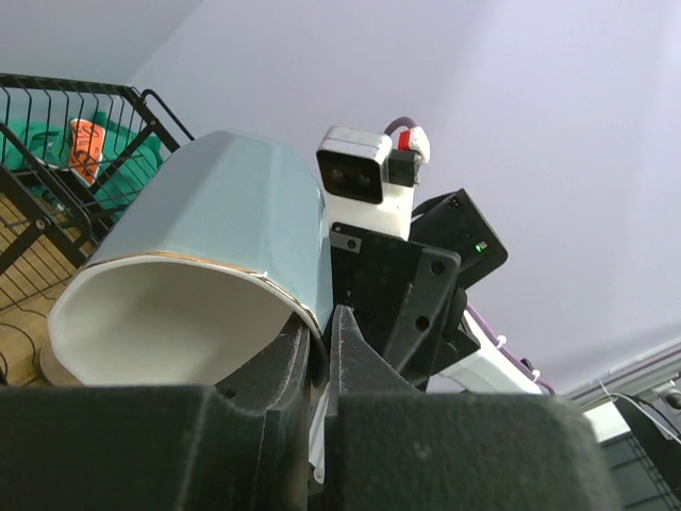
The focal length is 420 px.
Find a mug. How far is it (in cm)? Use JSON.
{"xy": [218, 252], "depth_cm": 11.0}
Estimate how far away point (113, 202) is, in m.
0.666
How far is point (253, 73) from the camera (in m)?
0.752
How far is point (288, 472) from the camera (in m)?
0.063
